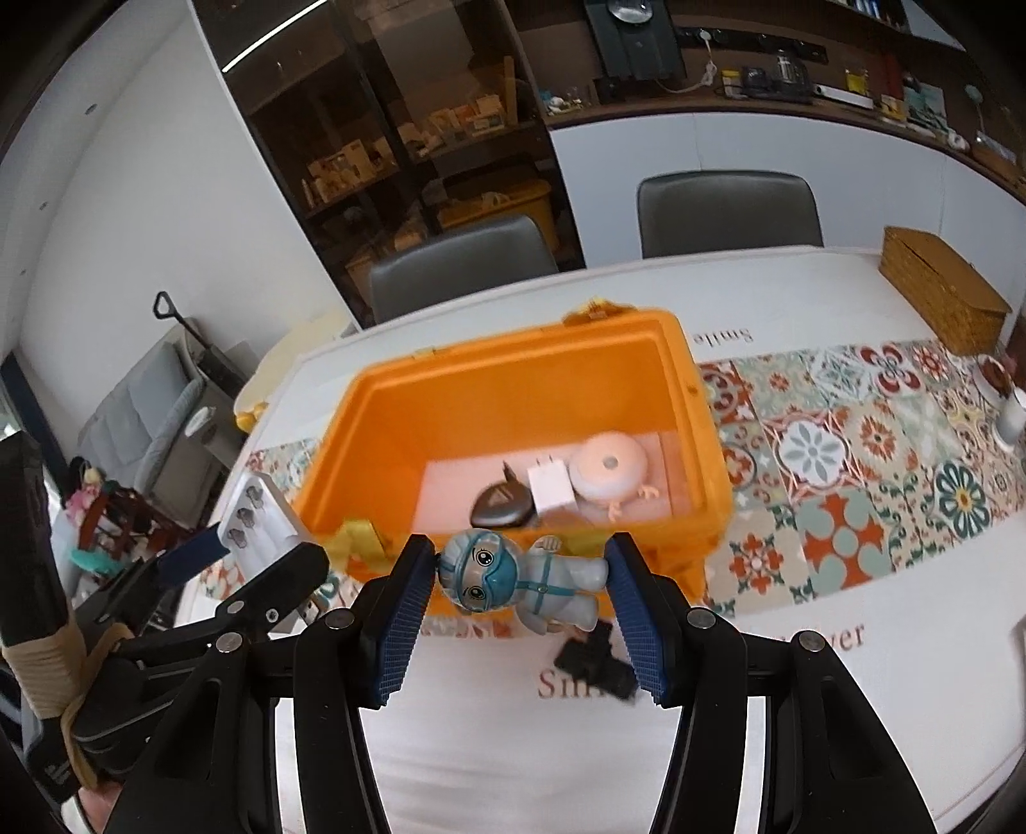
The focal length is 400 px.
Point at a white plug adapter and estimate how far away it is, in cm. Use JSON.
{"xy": [551, 491], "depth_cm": 34.4}
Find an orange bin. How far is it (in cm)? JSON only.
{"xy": [695, 411], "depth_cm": 21.5}
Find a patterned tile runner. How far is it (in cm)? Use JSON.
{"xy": [852, 462], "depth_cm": 28.9}
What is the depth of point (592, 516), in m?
0.33
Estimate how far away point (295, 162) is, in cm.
94.9
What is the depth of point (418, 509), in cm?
40.6
